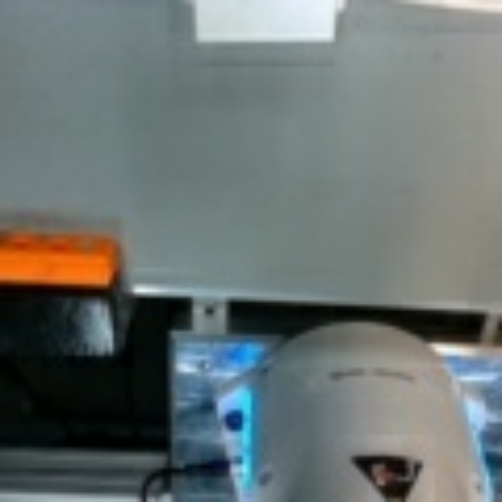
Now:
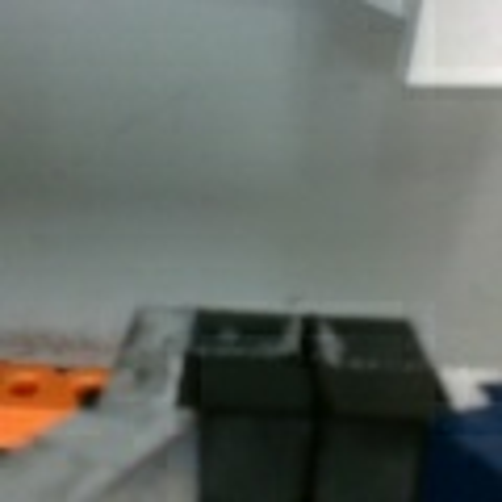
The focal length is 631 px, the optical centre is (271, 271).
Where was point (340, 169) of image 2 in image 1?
[197, 100]
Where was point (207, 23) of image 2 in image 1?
[109, 16]
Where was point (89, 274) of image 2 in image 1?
[56, 171]
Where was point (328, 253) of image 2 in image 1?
[198, 154]
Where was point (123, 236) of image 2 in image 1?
[74, 146]
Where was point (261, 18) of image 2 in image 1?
[139, 13]
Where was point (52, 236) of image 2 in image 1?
[32, 147]
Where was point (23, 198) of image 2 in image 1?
[14, 124]
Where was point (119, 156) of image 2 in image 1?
[67, 96]
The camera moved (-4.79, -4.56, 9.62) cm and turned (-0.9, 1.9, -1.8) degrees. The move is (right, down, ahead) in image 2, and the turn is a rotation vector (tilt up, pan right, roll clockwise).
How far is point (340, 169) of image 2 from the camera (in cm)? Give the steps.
In image 1: (197, 100)
Lens distortion: small
With the camera's turn undone = (197, 100) rotated by (0.9, -1.9, 1.8) degrees = (181, 86)
Disparity in x = 181 - 340 = -159 px
Pixels from centre = 181 - 271 = -90 px
Depth = (focal length * move right - pixels from centre * move ahead) / disparity = (631 * (-4.79) - (-90) * 9.62) / (-159) = (-3022.49 - (-865.8)) / (-159) = -2156.69 / (-159) = 13.6 cm
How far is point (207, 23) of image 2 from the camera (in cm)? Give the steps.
In image 1: (109, 16)
Lens distortion: small
With the camera's turn undone = (109, 16) rotated by (0.9, -1.9, 1.8) degrees = (94, -3)
Disparity in x = 94 - 207 = -113 px
Pixels from centre = 94 - 271 = -177 px
Depth = (focal length * move right - pixels from centre * move ahead) / disparity = (631 * (-4.79) - (-177) * 9.62) / (-113) = (-3022.49 - (-1702.74)) / (-113) = -1319.75 / (-113) = 11.7 cm
